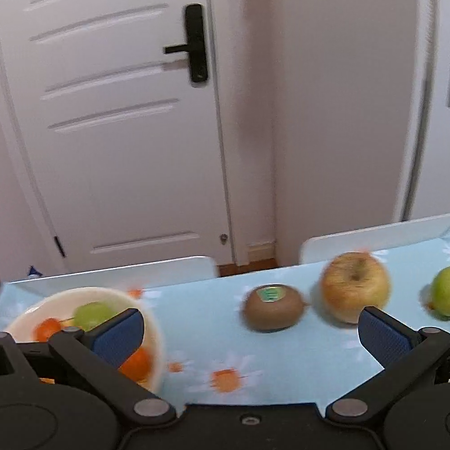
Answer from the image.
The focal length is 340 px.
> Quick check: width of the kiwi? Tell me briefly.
The estimated width of the kiwi is 4.4cm.
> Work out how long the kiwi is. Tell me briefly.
The overall length of the kiwi works out to 6.4cm.
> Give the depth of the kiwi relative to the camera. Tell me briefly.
The depth of the kiwi is 31.9cm.
